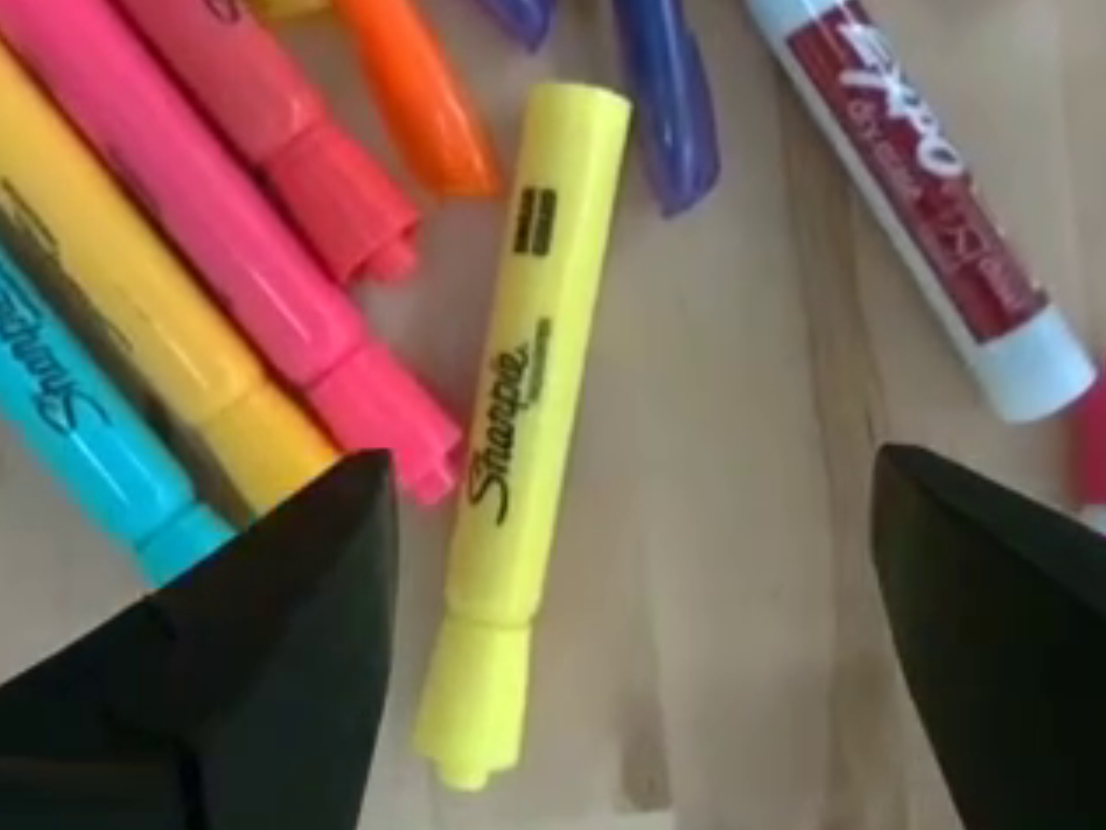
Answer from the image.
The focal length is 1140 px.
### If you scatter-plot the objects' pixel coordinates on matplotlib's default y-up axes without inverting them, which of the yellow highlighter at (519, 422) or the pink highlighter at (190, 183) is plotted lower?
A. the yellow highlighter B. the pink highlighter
B.

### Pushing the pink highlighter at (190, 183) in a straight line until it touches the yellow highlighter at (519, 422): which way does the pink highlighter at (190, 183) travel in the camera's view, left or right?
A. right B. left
A.

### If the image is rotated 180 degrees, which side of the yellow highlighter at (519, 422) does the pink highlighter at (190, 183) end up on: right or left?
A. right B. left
A.

